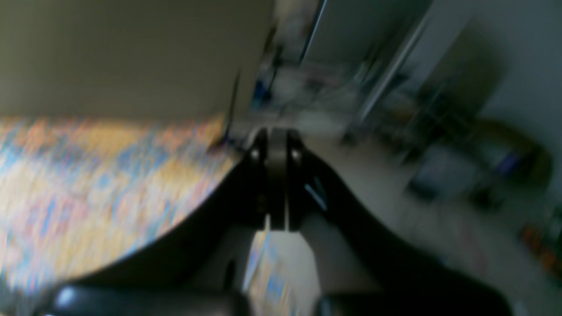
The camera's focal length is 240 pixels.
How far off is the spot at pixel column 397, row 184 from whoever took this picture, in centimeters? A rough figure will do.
about 73 cm
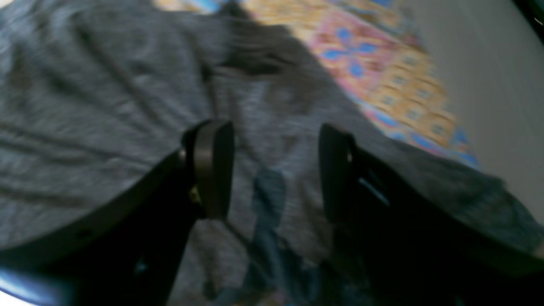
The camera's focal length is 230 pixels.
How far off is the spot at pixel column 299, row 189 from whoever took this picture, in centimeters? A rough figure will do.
about 21 cm
